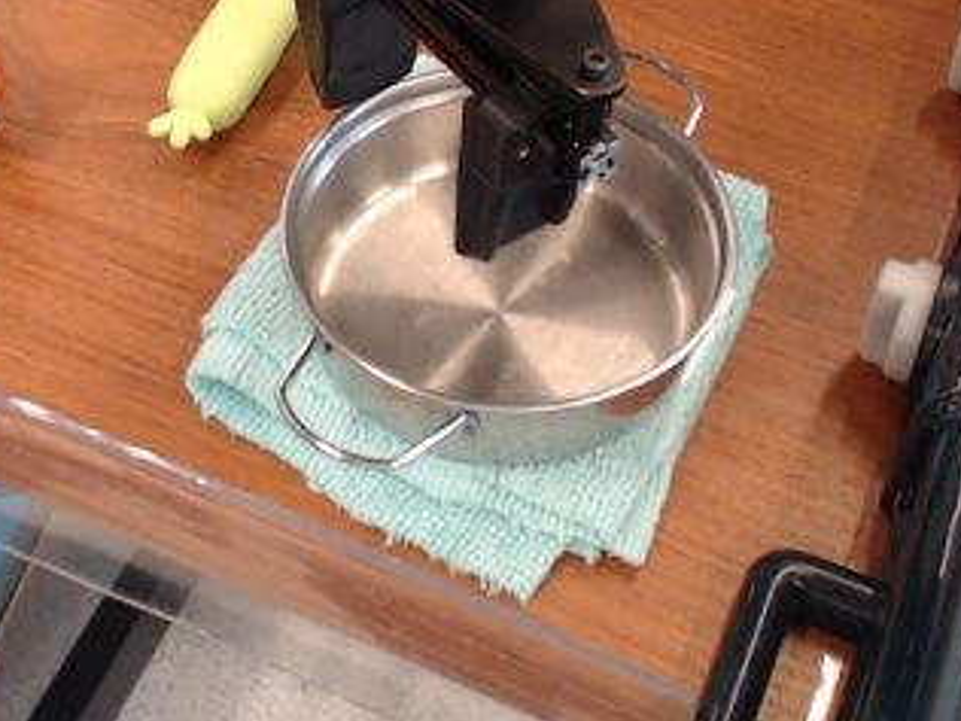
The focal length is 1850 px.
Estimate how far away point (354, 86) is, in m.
0.428
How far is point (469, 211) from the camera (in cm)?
38.5
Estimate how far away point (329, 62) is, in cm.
41.7
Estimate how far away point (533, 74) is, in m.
0.361
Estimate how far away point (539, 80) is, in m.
0.359
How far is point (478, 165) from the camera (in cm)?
37.1
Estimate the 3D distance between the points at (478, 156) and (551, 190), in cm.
3.3
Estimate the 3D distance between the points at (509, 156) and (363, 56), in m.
0.072
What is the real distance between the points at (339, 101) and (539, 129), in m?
0.080
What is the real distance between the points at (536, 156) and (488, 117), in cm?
1.4
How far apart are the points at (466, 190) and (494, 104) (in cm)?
2.8
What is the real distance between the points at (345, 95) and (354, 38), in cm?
1.7
